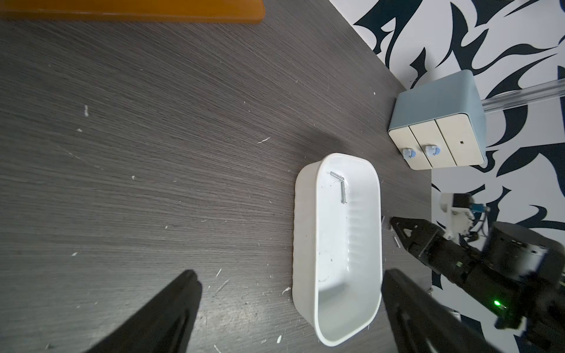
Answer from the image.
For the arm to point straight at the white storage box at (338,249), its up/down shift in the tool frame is 19.6 centimetres down.
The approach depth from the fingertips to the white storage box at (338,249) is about 20.2 centimetres.
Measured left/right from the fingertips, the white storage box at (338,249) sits 9.9 centimetres right.
